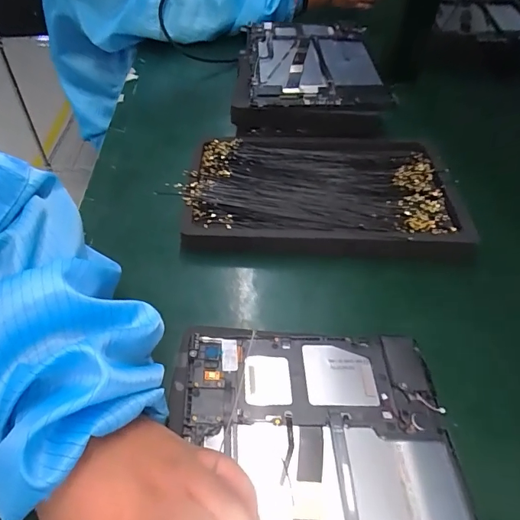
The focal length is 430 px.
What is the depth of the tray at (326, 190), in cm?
41.7
